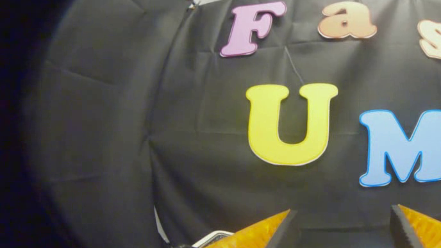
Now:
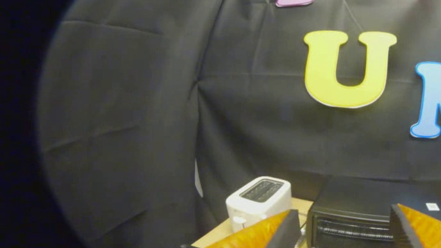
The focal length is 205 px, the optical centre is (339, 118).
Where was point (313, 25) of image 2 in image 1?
[255, 77]
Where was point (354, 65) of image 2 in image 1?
[296, 121]
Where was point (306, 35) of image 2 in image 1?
[248, 90]
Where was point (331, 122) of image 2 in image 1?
[280, 179]
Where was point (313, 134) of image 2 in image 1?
[262, 191]
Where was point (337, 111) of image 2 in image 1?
[284, 167]
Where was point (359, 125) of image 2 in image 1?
[307, 180]
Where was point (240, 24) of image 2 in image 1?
[185, 75]
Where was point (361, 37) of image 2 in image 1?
[302, 90]
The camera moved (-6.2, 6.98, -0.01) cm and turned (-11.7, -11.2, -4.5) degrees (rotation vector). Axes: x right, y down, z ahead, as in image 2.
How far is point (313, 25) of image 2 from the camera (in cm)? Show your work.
Same point in image 1: (255, 77)
Lens distortion: too large to triangulate
Depth by eye ≈ 75.0 cm
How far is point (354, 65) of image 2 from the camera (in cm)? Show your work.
Same point in image 1: (296, 121)
Lens distortion: too large to triangulate
Depth by eye ≈ 74.2 cm
